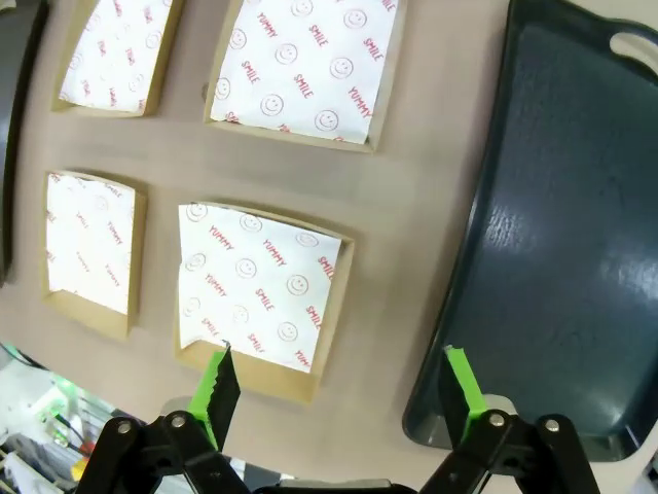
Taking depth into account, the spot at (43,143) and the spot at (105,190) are 121 millimeters apart.
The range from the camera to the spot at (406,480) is 335 millimeters.
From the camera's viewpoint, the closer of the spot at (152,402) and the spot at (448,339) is the spot at (448,339).
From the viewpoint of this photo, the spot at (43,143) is 314 millimeters away.
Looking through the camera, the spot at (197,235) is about 278 millimeters away.
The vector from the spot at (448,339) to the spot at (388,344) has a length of 51 millimeters.
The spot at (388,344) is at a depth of 305 millimeters.
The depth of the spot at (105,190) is 309 millimeters.
